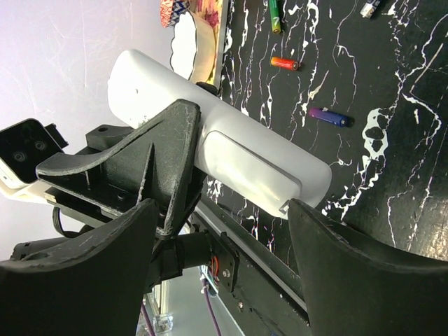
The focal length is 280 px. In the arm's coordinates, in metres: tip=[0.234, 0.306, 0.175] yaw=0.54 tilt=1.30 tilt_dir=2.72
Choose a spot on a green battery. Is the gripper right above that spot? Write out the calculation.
Green battery: at (274, 15)
Going straight down, the gripper lands at: (258, 205)
Offset right in the picture ≈ -0.133 m, ignoring height (the point only appears right of the landing spot because of the viewpoint)
Offset up in the picture ≈ 0.220 m
Picture right, in the arm's axes = (cos(yaw), sin(yaw)) = (cos(0.54), sin(0.54)) = (0.858, 0.514)
Picture up, in the arm's axes = (-sin(yaw), cos(yaw)) = (-0.514, 0.858)
Move = offset right · picture right + offset up · picture up = -0.133 · (0.858, 0.514) + 0.220 · (-0.514, 0.858) = (-0.227, 0.120) m
Goal = tip + move = (0.234, 0.306) + (-0.227, 0.120) = (0.007, 0.426) m
Distance to move = √((-0.227)² + 0.120²) = 0.257 m
Lined up (within 0.02 m)? 0.257 ≥ 0.02, so no
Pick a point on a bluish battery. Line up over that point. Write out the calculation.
Bluish battery: at (329, 116)
Going straight down, the gripper lands at: (258, 205)
Offset right in the picture ≈ -0.060 m, ignoring height (the point only appears right of the landing spot because of the viewpoint)
Offset up in the picture ≈ 0.078 m
Picture right, in the arm's axes = (cos(yaw), sin(yaw)) = (cos(0.54), sin(0.54)) = (0.858, 0.514)
Picture up, in the arm's axes = (-sin(yaw), cos(yaw)) = (-0.514, 0.858)
Move = offset right · picture right + offset up · picture up = -0.060 · (0.858, 0.514) + 0.078 · (-0.514, 0.858) = (-0.092, 0.036) m
Goal = tip + move = (0.234, 0.306) + (-0.092, 0.036) = (0.142, 0.342) m
Distance to move = √((-0.092)² + 0.036²) = 0.099 m
Lined up to begin with (within 0.02 m)? 0.099 ≥ 0.02, so no
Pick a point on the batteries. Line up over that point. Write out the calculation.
Batteries: at (285, 63)
Going straight down, the gripper lands at: (258, 205)
Offset right in the picture ≈ -0.118 m, ignoring height (the point only appears right of the landing spot because of the viewpoint)
Offset up in the picture ≈ 0.153 m
Picture right, in the arm's axes = (cos(yaw), sin(yaw)) = (cos(0.54), sin(0.54)) = (0.858, 0.514)
Picture up, in the arm's axes = (-sin(yaw), cos(yaw)) = (-0.514, 0.858)
Move = offset right · picture right + offset up · picture up = -0.118 · (0.858, 0.514) + 0.153 · (-0.514, 0.858) = (-0.180, 0.071) m
Goal = tip + move = (0.234, 0.306) + (-0.180, 0.071) = (0.054, 0.377) m
Distance to move = √((-0.180)² + 0.071²) = 0.193 m
Lined up to begin with (within 0.02 m)? 0.193 ≥ 0.02, so no
